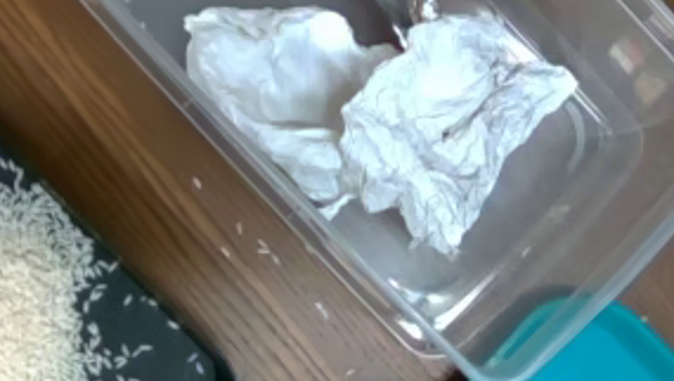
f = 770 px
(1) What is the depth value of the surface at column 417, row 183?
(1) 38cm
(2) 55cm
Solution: 1
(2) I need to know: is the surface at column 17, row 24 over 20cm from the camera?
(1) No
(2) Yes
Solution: 2
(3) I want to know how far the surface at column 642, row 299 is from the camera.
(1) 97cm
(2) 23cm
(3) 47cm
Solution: 3
